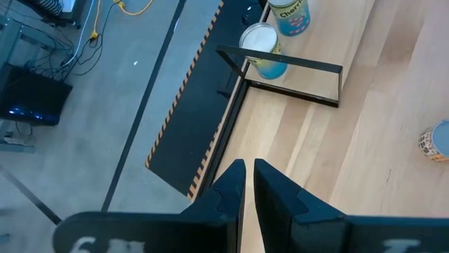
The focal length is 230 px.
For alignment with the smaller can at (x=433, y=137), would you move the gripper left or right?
right
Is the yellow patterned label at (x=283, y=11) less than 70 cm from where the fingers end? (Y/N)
Y
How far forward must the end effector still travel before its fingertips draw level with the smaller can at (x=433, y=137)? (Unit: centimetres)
21.6 cm
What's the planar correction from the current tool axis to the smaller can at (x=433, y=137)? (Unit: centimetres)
30.0 cm right and 7.1 cm down
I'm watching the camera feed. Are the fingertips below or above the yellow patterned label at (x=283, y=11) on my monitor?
below
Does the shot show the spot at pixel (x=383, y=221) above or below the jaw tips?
below
